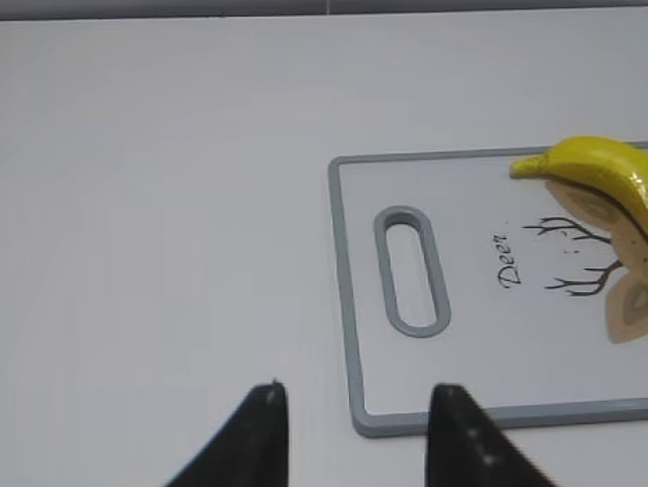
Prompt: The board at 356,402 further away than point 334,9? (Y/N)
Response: N

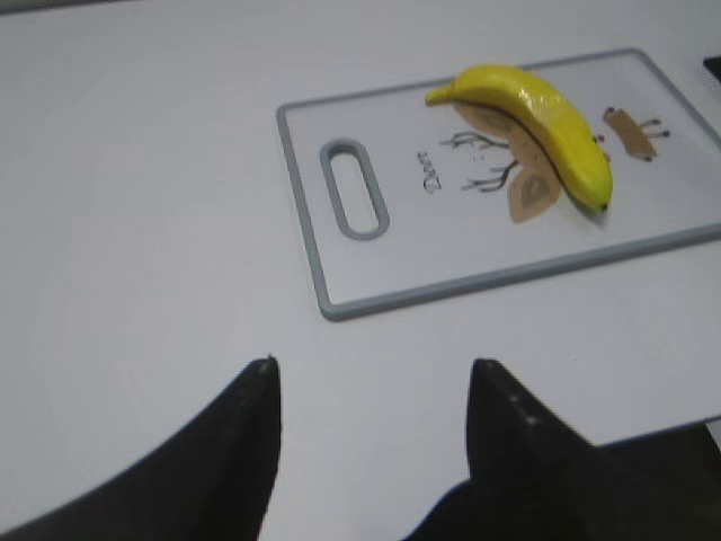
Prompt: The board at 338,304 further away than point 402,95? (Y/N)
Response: N

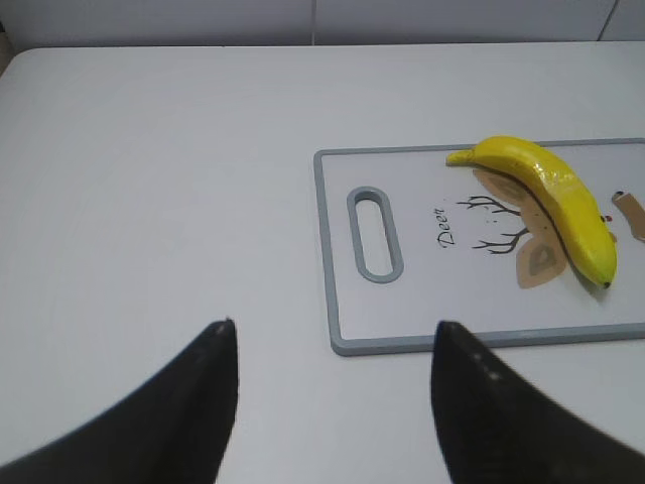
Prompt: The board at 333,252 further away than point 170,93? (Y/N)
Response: N

